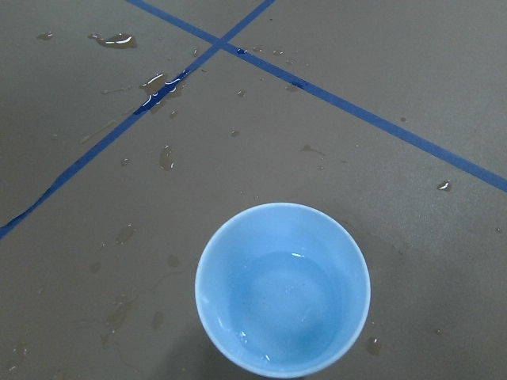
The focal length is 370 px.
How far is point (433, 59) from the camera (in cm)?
32.6
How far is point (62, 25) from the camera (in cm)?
39.7
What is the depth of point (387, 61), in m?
0.330
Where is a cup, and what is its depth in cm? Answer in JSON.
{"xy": [282, 279], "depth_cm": 22.5}
